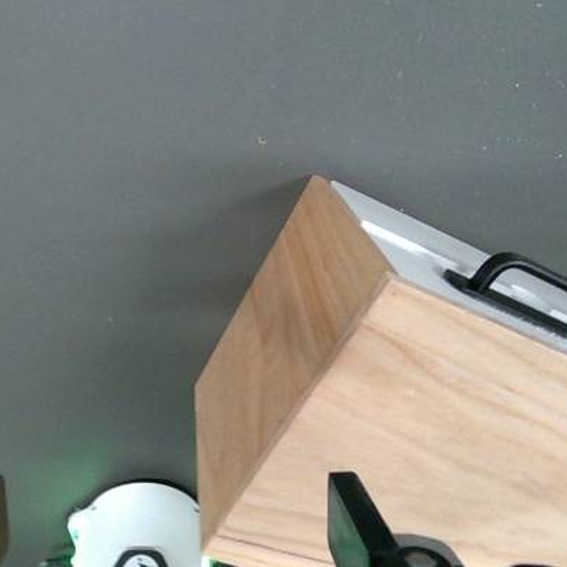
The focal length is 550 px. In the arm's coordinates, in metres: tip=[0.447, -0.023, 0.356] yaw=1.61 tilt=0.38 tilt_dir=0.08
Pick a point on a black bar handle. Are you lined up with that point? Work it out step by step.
Black bar handle: pixel (499, 262)
Where the gripper would land: (183, 184)
Offset right in the image ≈ 0.206 m
Offset up in the image ≈ -0.013 m
Image right, in the arm's axes = (cos(yaw), sin(yaw)) = (cos(1.61), sin(1.61)) = (-0.039, 0.999)
Image up, in the arm's axes = (-sin(yaw), cos(yaw)) = (-0.999, -0.039)
Move = offset right × image right + offset up × image up = 0.206 × (-0.039, 0.999) + (-0.013) × (-0.999, -0.039) = (0.005, 0.206) m
Target = tip + move = (0.447, -0.023) + (0.005, 0.206) = (0.452, 0.183) m
Length of the move = √(0.005² + 0.206²) = 0.206 m
Lined up (within 0.02 m)? 0.206 ≥ 0.02, so no
